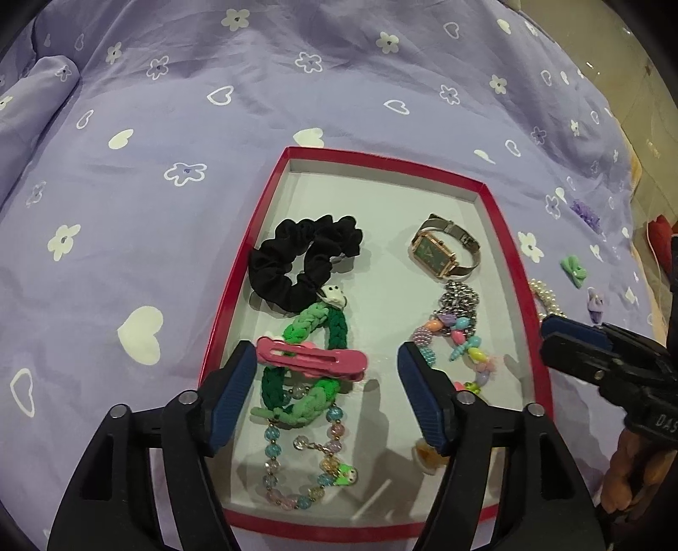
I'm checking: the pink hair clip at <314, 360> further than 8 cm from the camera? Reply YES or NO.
YES
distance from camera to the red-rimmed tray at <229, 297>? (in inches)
Approx. 5.6 in
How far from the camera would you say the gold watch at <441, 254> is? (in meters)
Approx. 0.180 m
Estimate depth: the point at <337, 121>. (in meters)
Approx. 0.281 m
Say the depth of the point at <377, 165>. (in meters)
Approx. 0.239 m
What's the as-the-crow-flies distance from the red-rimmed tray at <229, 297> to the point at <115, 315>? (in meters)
Approx. 0.090 m
